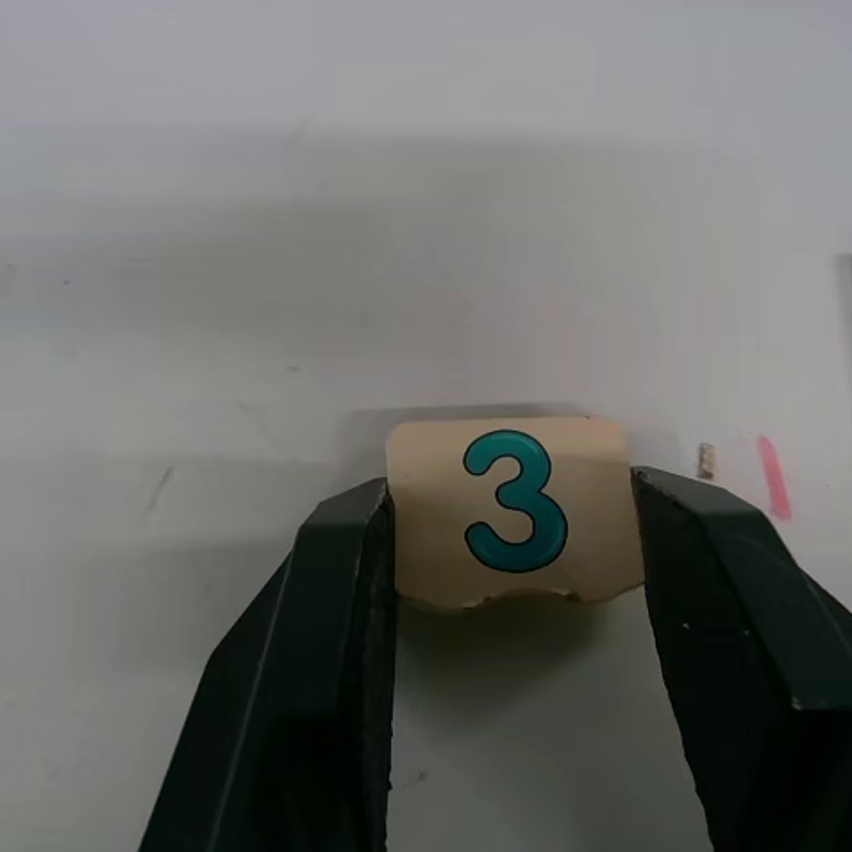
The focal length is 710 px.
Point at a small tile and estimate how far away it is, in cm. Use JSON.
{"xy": [509, 511], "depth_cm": 9.7}
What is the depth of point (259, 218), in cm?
12.9
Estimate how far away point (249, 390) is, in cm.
11.5
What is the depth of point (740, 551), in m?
0.07
